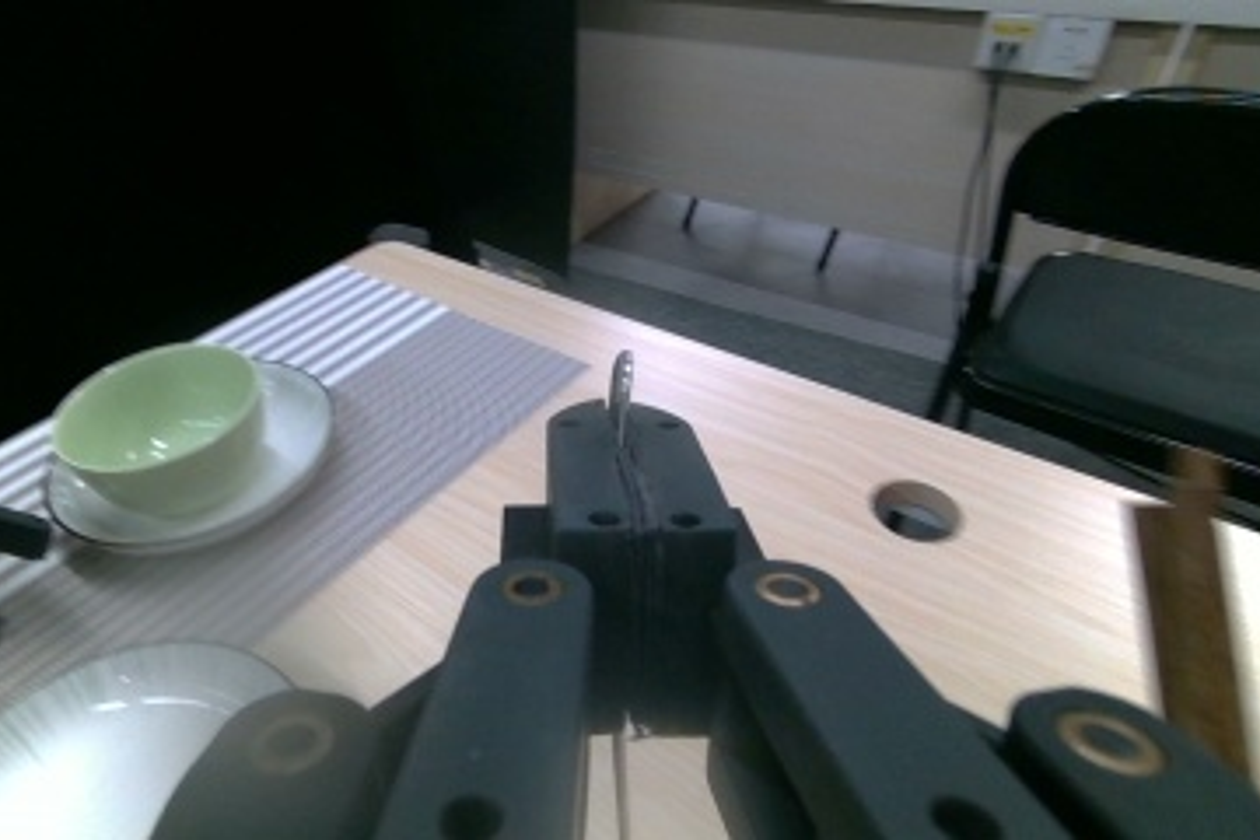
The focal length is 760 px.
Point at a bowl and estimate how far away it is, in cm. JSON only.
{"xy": [155, 421], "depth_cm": 50.2}
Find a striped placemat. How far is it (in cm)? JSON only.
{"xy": [435, 379], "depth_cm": 57.6}
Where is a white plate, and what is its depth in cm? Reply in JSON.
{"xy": [120, 530], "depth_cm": 44.8}
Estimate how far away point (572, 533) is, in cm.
8.0
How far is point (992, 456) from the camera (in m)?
0.471
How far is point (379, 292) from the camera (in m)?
0.687
